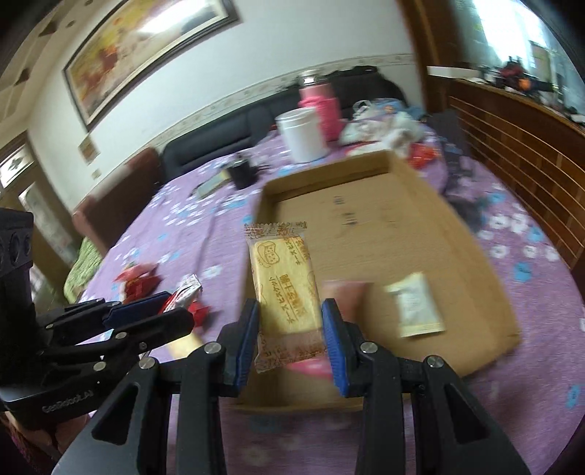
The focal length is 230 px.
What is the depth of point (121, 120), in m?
1.42
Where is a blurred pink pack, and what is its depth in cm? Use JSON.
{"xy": [346, 296], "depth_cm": 17.5}
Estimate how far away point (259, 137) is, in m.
1.34
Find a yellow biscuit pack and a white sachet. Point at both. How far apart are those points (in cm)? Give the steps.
Yellow biscuit pack: at (283, 289), depth ≈ 12.5 cm
White sachet: at (415, 305), depth ≈ 14.7 cm
Difference across the image ≈ 10.0 cm
Depth difference = 14.7 - 12.5 = 2.2 cm
Total distance = √(difference across the image² + depth difference²) = √(10.0² + 2.2²) = 10.2 cm
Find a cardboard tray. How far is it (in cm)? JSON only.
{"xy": [472, 256], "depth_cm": 14.6}
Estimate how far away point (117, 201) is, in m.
1.21
